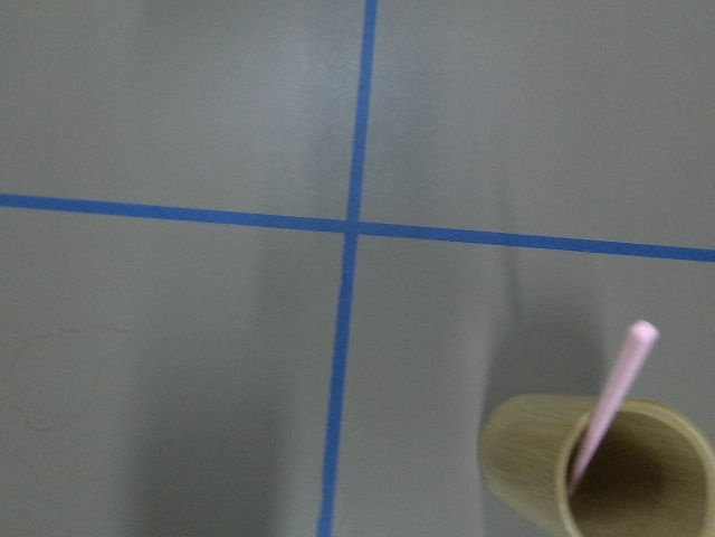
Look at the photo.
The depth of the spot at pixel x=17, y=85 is 408 mm.
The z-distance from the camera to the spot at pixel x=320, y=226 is 395 mm.
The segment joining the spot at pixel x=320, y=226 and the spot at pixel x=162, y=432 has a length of 184 mm.
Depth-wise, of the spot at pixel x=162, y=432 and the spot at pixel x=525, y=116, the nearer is the spot at pixel x=162, y=432.
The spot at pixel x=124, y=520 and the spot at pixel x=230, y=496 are 72 mm apart.
